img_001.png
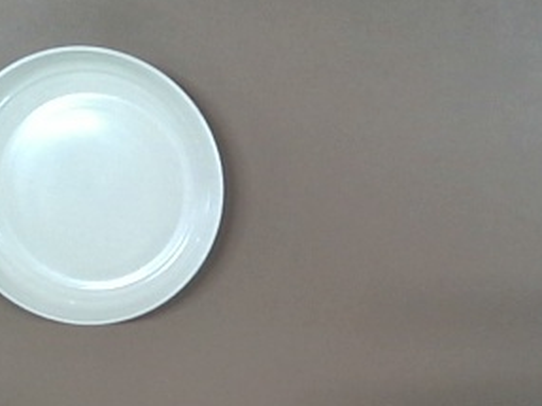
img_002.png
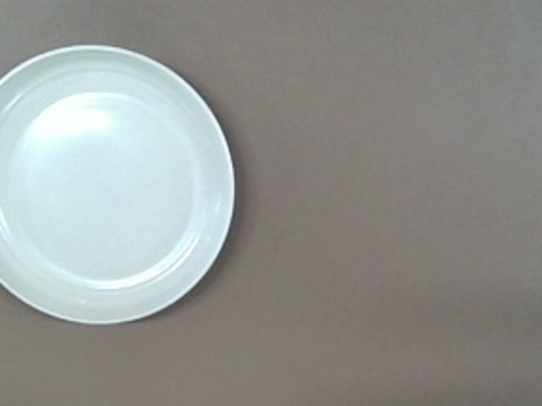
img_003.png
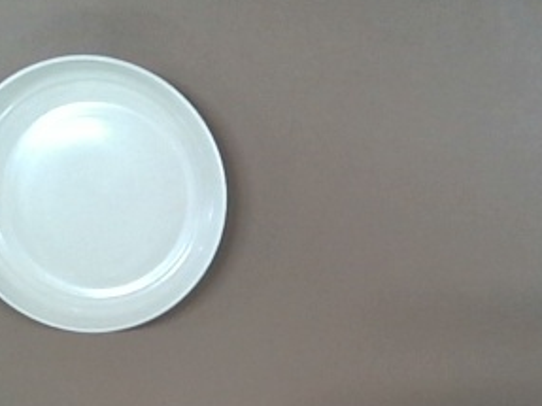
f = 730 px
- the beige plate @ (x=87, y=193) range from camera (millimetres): 544
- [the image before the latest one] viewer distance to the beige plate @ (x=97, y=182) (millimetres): 542
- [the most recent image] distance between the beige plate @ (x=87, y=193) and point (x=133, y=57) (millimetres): 104
